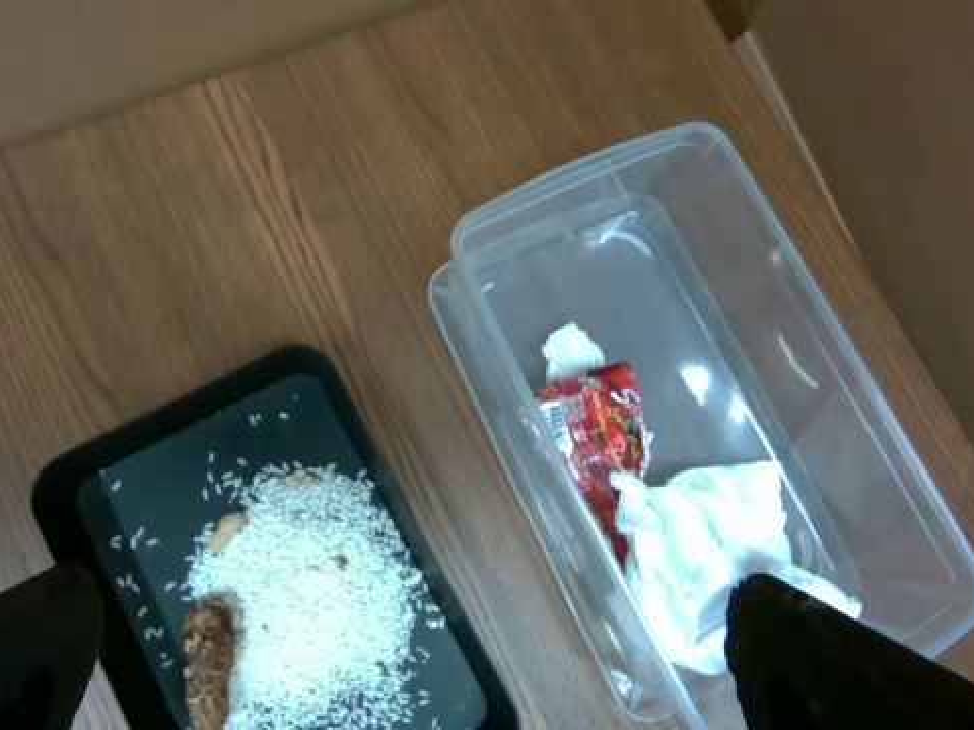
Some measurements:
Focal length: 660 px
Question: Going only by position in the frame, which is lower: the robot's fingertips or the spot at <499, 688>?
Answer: The spot at <499, 688>.

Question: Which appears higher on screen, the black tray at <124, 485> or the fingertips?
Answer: The black tray at <124, 485>.

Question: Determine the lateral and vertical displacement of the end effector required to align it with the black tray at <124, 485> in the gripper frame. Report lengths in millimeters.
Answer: Left 181 millimeters, down 170 millimeters.

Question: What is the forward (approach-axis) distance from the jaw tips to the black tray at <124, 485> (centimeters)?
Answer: 25.9 centimeters.

